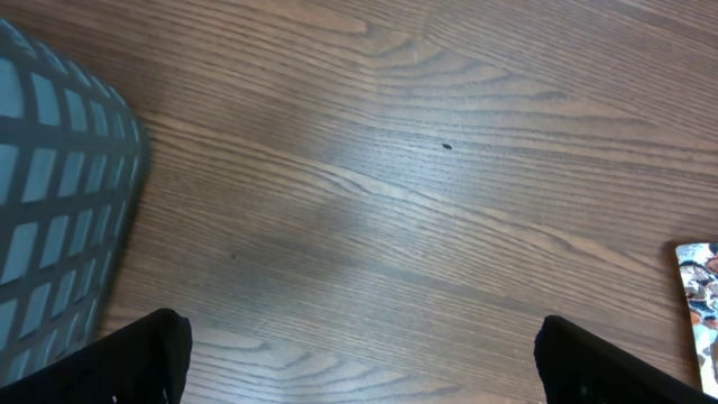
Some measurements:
What's the z-distance of point [632, 229] from the camera?
[A] 33.9 centimeters
[B] 18.3 centimeters
A
From where this photo was taken, how far away is point [537, 153]?
[A] 21.7 centimeters
[B] 32.4 centimeters
B
From where this photo was taken, how far away is point [433, 296]?
[A] 32.5 centimeters
[B] 58.1 centimeters
A
For this image, determine the depth of point [364, 361].
[A] 63.4 centimeters
[B] 32.5 centimeters
[C] 8.5 centimeters
[D] 16.6 centimeters
B
What is the distance between the camera and point [232, 94]?
[A] 16.0 centimeters
[B] 29.7 centimeters
B
Estimate the camera's range to point [313, 313].
[A] 31.7 centimeters
[B] 19.4 centimeters
A
how far away is point [571, 165] from the camera in this shot
[A] 16.0 centimeters
[B] 67.3 centimeters
[C] 32.8 centimeters
C
